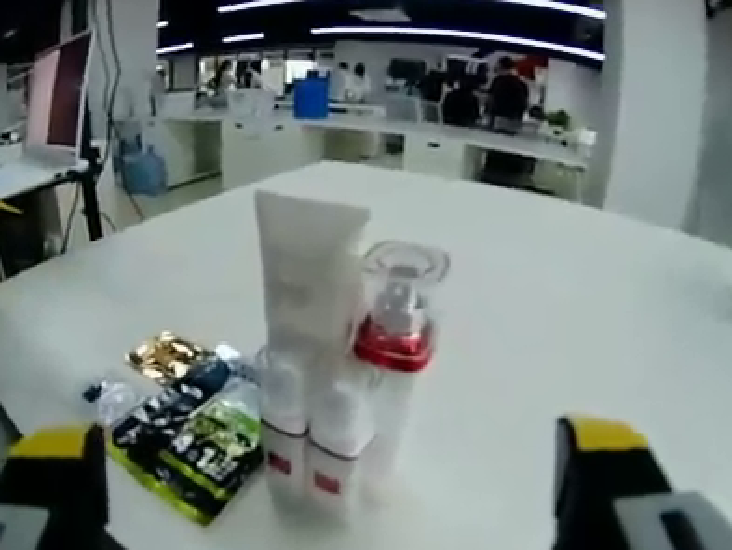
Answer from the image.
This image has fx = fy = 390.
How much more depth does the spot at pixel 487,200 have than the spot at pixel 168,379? 25 in.
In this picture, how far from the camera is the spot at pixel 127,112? 133 in.
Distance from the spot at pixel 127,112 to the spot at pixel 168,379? 170 in.
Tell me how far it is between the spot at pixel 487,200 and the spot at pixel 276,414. 34 in.
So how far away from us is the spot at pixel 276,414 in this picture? 7 in.
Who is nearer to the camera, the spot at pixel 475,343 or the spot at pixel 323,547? The spot at pixel 323,547.
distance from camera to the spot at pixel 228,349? 14 in.
